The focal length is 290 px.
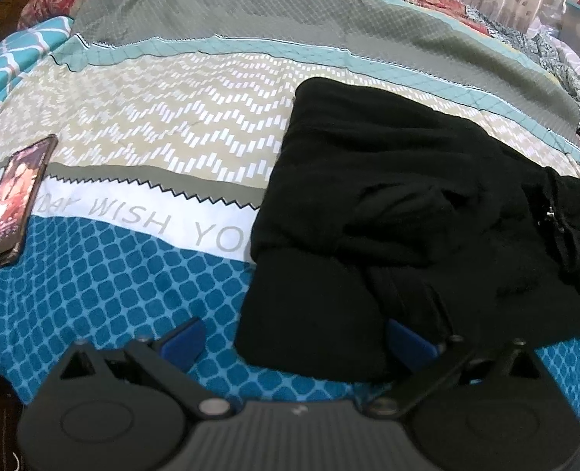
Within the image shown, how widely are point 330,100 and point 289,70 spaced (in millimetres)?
159

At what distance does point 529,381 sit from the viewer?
5.1cm

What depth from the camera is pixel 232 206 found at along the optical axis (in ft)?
0.618

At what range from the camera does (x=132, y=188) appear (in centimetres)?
18.3

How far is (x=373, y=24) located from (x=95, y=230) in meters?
0.592

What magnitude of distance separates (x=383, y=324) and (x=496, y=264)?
8.6 cm

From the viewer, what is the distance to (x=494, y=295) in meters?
0.135

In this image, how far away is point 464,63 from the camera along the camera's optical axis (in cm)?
45.1

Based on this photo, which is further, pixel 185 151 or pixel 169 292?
pixel 185 151

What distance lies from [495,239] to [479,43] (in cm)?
59.0

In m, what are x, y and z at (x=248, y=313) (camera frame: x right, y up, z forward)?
(-0.020, -0.038, 0.136)

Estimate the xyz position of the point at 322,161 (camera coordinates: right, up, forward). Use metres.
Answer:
(0.019, 0.045, 0.170)

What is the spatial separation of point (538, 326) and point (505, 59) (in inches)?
25.17

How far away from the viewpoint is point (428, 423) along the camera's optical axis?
48mm

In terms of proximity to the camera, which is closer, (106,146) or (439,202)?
(439,202)

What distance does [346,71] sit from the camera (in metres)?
0.352

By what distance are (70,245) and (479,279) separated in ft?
0.823

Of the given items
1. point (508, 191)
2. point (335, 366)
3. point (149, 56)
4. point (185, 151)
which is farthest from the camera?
point (149, 56)

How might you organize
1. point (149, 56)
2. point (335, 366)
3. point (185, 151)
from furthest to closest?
1. point (149, 56)
2. point (185, 151)
3. point (335, 366)

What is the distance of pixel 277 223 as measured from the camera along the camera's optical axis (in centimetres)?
14.9

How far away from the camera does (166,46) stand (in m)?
0.379

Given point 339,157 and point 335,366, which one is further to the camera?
point 339,157

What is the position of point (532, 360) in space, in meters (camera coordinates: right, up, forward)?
(0.081, -0.040, 0.063)
